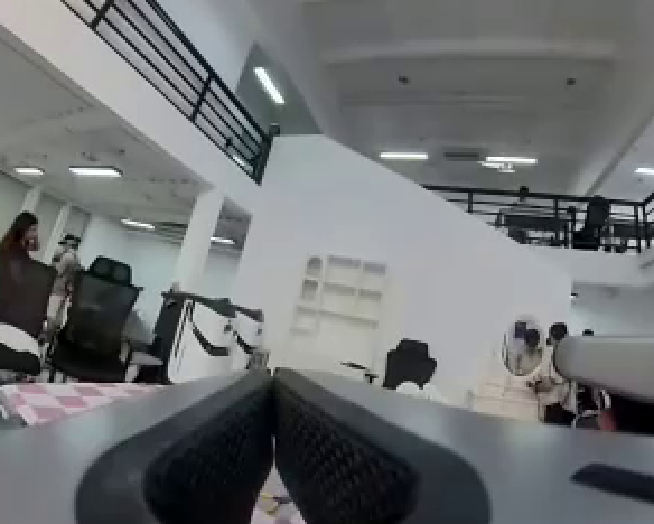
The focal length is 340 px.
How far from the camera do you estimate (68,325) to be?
2.044 meters

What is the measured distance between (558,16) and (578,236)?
352.4 centimetres

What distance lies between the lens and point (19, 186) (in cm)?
515.0

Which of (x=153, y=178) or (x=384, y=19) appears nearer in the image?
(x=153, y=178)

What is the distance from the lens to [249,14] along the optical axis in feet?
12.631

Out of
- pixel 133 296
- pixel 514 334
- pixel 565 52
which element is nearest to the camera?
pixel 133 296

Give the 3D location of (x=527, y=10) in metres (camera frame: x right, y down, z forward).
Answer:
(3.419, -3.839, 4.273)

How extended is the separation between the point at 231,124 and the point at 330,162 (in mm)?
1498

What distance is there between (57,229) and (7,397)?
282.80 inches

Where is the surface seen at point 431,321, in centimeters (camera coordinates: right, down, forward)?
(110.9, 64.2, 366.5)

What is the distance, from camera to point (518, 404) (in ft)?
10.078

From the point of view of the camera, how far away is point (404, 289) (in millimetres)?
3805

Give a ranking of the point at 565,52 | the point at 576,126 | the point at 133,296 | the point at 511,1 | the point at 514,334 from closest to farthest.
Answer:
the point at 133,296 < the point at 514,334 < the point at 511,1 < the point at 565,52 < the point at 576,126

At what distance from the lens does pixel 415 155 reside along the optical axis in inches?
323.89

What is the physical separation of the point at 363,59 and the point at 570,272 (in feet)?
16.620

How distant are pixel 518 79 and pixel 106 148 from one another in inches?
282.61

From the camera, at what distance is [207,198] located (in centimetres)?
380.8

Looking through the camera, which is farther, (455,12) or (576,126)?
(576,126)

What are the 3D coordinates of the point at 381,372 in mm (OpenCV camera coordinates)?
(588, 1172, 3621)

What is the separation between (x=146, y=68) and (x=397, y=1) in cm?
427.6

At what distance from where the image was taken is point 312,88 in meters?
5.855

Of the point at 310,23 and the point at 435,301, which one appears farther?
the point at 310,23

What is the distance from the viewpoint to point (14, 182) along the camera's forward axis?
16.530 feet
